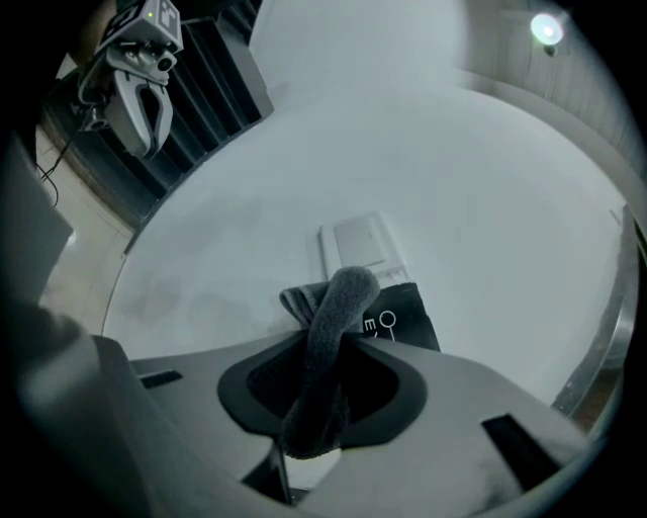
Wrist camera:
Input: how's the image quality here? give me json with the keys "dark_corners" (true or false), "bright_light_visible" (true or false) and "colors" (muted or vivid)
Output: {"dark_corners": true, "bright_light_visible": true, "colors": "muted"}
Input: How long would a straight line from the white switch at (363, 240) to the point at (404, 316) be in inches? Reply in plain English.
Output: Around 3.6 in.
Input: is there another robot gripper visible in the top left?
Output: yes, there is
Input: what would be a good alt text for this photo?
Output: a fisheye view from a robot's wrist shows a soft grey item at the gripper above a rounded white tabletop.
